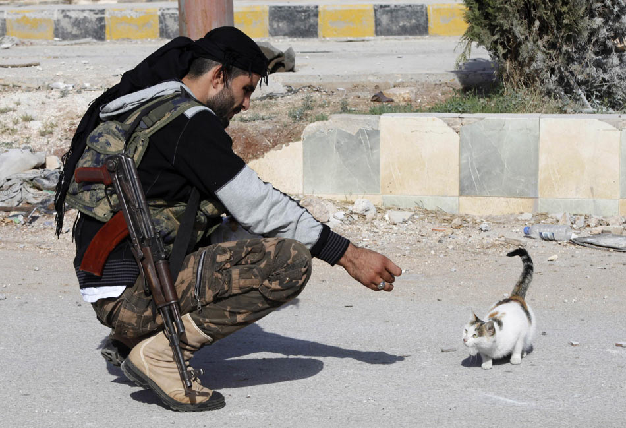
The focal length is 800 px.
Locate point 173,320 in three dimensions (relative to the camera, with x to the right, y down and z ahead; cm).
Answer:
(-52, 40, 298)

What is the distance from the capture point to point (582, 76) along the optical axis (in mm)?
7172

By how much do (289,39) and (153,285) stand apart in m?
10.1

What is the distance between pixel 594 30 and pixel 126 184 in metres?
5.42

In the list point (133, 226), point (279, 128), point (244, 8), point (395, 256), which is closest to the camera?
point (133, 226)

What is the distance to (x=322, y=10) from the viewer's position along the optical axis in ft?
41.3

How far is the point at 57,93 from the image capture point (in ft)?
27.1

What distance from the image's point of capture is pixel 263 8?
12.7 metres

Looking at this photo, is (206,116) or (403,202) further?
(403,202)

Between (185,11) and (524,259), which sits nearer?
(524,259)

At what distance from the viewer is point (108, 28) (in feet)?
42.2

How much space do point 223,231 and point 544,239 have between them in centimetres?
305

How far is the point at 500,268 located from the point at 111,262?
294 cm

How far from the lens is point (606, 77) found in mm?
7219

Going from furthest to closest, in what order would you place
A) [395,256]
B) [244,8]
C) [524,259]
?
[244,8], [395,256], [524,259]

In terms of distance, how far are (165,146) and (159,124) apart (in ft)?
0.27

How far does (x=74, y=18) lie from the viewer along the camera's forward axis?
42.2 feet

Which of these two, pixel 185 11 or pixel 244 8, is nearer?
pixel 185 11

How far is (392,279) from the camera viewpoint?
3086 millimetres

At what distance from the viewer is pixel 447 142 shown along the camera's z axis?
6.18 m

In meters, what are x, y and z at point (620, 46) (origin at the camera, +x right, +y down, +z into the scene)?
(2.98, -1.62, 7.75)

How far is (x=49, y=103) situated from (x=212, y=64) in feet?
17.3

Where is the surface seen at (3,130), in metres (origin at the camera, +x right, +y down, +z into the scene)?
(-2.91, -0.79, 7.52)
